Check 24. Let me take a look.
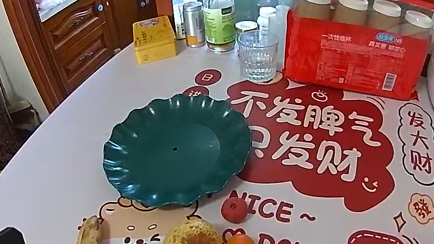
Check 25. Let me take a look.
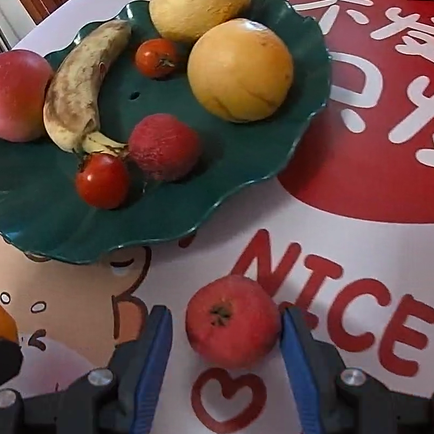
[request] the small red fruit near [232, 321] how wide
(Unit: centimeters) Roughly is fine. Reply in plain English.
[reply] The estimated width of the small red fruit near [232, 321] is 3 centimetres.
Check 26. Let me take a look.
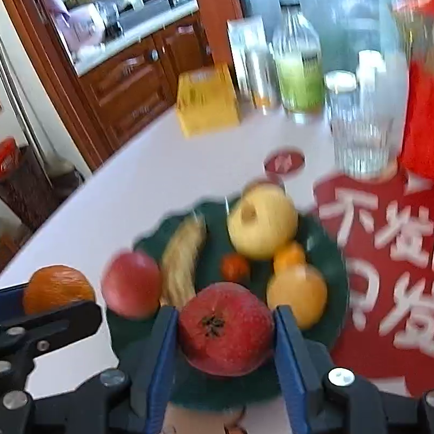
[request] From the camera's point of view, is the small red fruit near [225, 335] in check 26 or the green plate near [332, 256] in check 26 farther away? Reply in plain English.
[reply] Comparing the small red fruit near [225, 335] in check 26 and the green plate near [332, 256] in check 26, the more distant object is the green plate.
